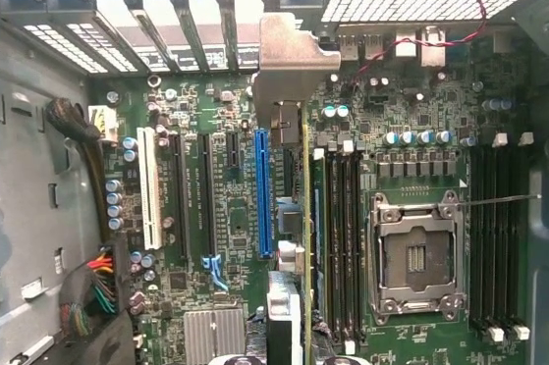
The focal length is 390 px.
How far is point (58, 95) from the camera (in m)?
0.232
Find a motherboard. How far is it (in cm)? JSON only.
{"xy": [412, 142], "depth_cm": 28.9}
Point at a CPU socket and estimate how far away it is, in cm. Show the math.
Location: (412, 247)
Opposite edges: (413, 205), (418, 312)
Apparent span = sqrt((418 - 413)^2 + (312 - 205)^2) = 107 px
Physical span ≈ 8.3 cm
Distance from the camera = focal length * physical span / apparent span = 390 * 8.3 / 107 = 30.3 cm
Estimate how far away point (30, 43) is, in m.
0.200
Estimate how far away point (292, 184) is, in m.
0.285
